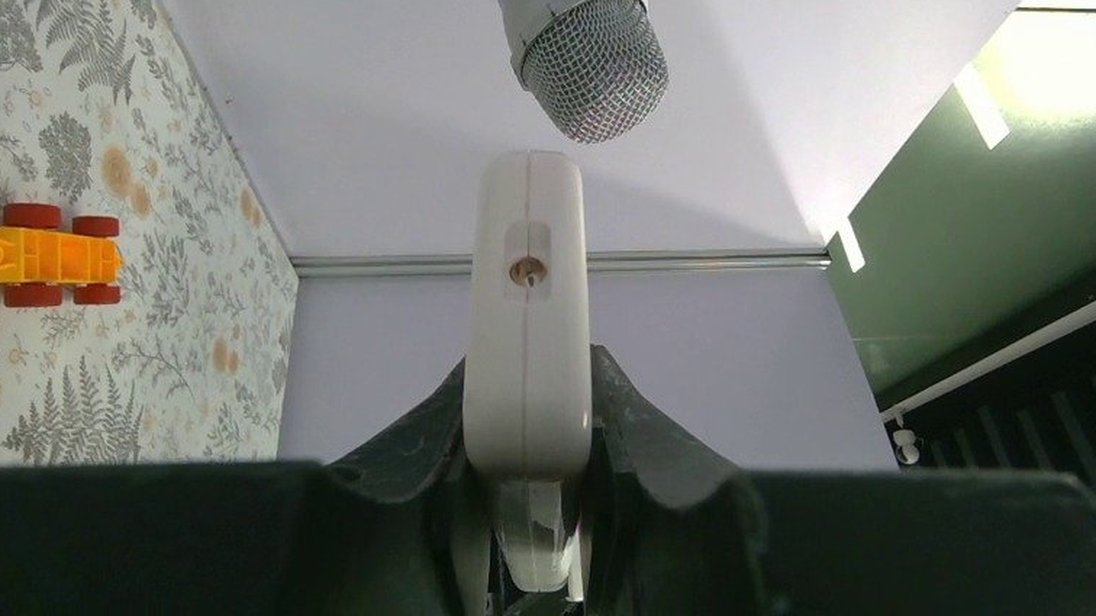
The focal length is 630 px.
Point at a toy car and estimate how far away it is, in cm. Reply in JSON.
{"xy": [39, 260], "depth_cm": 37.2}
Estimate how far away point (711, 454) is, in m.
0.083
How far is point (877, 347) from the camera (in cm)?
234.6
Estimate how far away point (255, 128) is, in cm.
77.2
